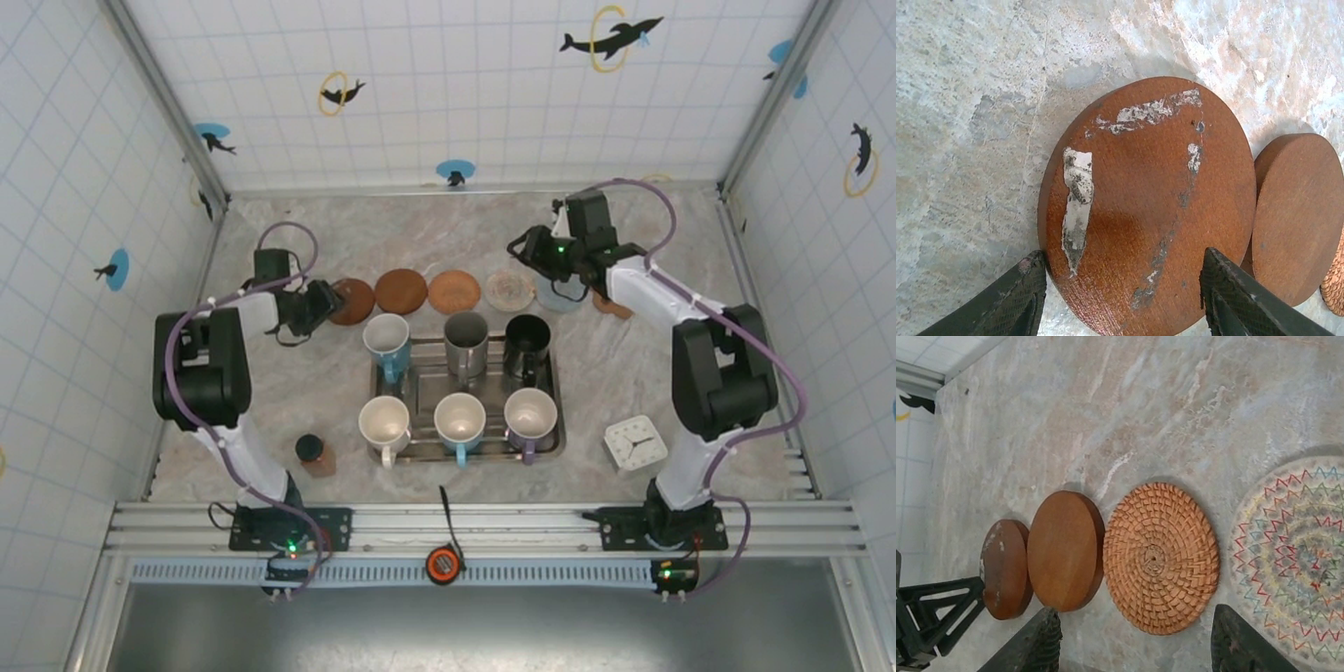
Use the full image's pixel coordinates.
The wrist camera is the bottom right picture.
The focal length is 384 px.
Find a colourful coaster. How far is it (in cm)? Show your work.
Pixel: (1333, 560)
Edge pixels: (1332, 456), (1332, 669)
Size in the image = 669 - 456 = 213 px
Real size ≈ 10.6 cm
Depth = focal length · real size / size in the image = 384 · 10.6 / 213 = 19.1 cm
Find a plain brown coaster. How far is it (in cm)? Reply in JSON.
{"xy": [1065, 550], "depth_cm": 34.3}
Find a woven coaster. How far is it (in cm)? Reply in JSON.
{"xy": [1160, 557], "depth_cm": 27.2}
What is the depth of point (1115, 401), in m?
0.335
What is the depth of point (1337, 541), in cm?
19.1
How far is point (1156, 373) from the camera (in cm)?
30.3
